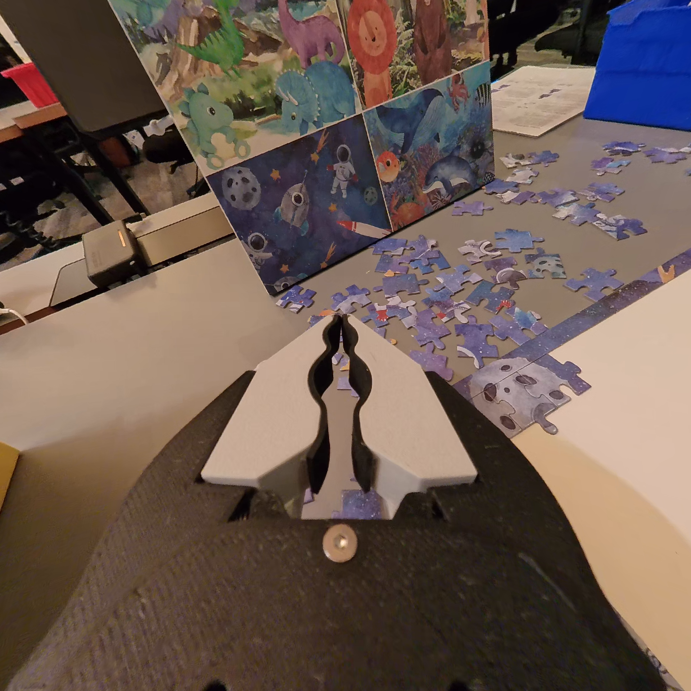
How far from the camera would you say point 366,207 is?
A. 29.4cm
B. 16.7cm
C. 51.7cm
A
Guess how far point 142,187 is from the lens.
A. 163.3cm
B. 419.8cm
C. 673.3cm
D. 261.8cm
D
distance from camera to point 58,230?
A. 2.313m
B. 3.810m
A
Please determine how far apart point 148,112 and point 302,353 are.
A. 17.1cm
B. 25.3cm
B
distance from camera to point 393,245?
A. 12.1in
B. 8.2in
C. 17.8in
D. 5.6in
A
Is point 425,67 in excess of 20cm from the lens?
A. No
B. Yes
B
